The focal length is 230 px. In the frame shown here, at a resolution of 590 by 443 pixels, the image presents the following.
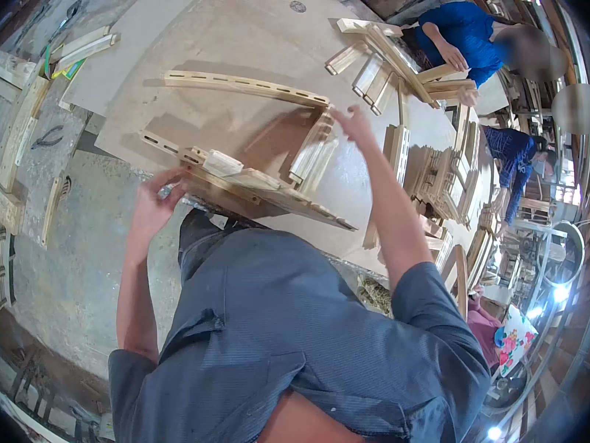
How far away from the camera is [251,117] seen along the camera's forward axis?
512mm

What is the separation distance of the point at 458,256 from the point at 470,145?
2.055 feet

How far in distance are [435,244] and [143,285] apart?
0.988 m

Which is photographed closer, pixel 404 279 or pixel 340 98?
pixel 404 279

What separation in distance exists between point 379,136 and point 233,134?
48.7 cm

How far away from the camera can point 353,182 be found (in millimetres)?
655

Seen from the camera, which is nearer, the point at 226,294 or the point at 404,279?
the point at 226,294

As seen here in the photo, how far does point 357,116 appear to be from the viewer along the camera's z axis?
47.7 cm

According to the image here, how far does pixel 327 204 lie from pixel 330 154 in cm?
14.5

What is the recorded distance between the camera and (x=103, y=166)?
0.917 meters

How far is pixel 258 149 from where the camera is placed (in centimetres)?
53.7

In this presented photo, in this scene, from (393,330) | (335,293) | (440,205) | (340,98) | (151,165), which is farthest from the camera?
(440,205)

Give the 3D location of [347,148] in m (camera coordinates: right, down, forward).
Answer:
(0.155, -0.213, 0.629)

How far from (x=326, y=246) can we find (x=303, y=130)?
1.114 feet

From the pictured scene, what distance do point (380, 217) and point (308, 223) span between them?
261mm

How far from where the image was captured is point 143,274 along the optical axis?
1.102 ft

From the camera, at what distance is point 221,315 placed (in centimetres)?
22.2

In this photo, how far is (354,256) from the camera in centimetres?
72.5

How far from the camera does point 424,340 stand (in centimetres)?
20.4

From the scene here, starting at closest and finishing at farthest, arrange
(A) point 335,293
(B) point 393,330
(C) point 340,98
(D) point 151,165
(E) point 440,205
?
(B) point 393,330 → (A) point 335,293 → (D) point 151,165 → (C) point 340,98 → (E) point 440,205

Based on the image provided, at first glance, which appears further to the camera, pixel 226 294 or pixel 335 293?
pixel 335 293

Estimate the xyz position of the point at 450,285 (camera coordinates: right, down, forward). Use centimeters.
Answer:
(93.2, 38.9, 109.2)

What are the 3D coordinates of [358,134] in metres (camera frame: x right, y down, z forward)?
(0.137, -0.185, 0.451)
